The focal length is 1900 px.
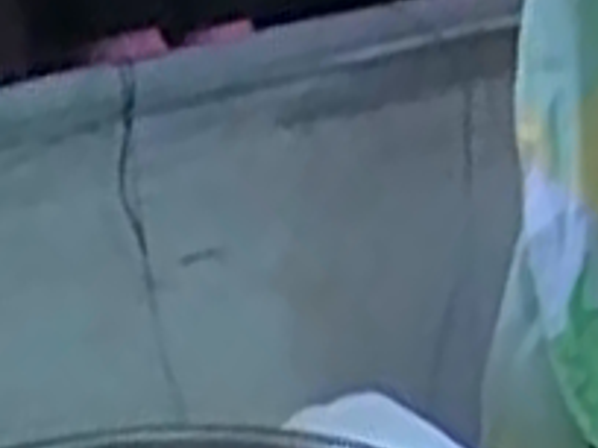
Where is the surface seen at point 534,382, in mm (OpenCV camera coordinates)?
(92, 62, 740)

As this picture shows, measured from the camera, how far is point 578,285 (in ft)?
2.34

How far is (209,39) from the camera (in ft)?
2.75

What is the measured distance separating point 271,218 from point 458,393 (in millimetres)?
119

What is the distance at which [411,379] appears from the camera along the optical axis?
34.65 inches

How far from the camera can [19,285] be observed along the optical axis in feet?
2.47

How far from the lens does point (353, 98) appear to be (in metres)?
0.85

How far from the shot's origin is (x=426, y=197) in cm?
86.3

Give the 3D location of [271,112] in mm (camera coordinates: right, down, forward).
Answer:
(-12, -50, 852)

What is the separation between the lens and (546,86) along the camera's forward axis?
70.4cm

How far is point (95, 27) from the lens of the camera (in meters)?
0.79

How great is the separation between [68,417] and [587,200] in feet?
0.73

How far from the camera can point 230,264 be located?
86.6cm

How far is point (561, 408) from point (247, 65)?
0.22 metres

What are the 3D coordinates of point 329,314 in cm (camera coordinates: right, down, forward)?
(1.4, 4.2, 87.1)

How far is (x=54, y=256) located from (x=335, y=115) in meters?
0.16
